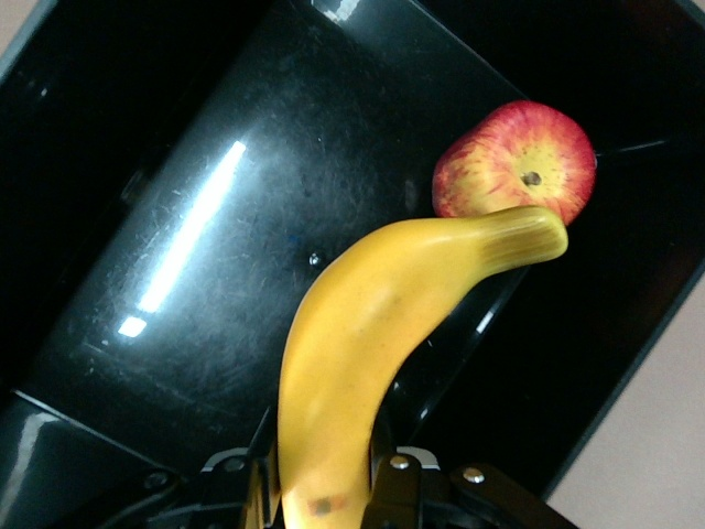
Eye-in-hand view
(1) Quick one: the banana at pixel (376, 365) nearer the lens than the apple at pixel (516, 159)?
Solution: yes
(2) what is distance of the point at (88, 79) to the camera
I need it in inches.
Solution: 6.2 in
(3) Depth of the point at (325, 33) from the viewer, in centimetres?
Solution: 23.6 cm
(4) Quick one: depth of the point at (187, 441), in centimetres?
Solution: 24.9 cm
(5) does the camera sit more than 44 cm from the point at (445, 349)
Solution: no
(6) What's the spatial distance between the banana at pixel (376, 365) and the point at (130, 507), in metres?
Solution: 0.072 m
